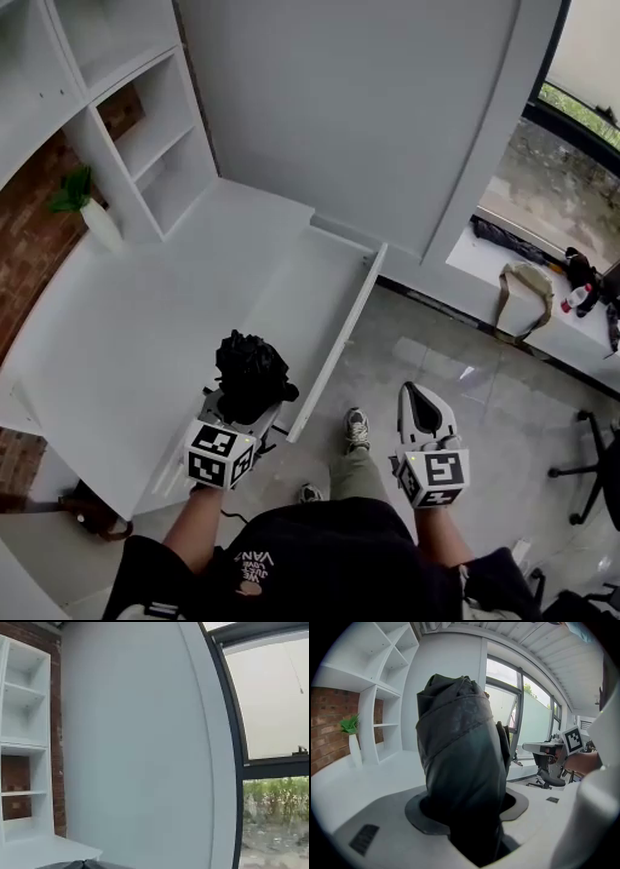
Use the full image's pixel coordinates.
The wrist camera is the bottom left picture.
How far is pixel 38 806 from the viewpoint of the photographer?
2.567ft

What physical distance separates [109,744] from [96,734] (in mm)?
142

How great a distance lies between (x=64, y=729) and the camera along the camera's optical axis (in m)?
1.26

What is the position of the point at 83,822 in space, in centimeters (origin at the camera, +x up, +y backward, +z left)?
(-54.5, -104.4, 47.1)

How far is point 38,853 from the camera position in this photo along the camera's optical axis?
47.8cm

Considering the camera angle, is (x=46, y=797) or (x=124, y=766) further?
(x=124, y=766)

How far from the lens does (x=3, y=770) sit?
76.1cm

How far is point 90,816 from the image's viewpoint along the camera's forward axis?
3.375 ft

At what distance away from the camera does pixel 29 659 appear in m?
0.90

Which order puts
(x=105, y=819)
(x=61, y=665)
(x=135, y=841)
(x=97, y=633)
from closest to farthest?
(x=135, y=841), (x=105, y=819), (x=97, y=633), (x=61, y=665)

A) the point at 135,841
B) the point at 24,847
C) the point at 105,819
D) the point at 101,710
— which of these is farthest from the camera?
the point at 101,710

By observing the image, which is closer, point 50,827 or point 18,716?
point 50,827

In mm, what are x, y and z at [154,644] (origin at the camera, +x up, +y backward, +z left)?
(594, -1007, -34)

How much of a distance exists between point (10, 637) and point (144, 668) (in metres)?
1.14

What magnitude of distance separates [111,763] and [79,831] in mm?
591

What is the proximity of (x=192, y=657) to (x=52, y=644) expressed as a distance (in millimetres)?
1343

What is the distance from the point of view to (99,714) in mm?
1116

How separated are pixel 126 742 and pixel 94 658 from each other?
2.403 ft

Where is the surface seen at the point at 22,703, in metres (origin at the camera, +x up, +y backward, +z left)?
(0.314, -0.862, 0.806)

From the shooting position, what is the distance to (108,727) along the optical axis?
1.07 m

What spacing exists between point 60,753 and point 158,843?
3.234ft

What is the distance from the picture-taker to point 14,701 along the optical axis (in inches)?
31.76

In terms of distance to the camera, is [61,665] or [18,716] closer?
[18,716]
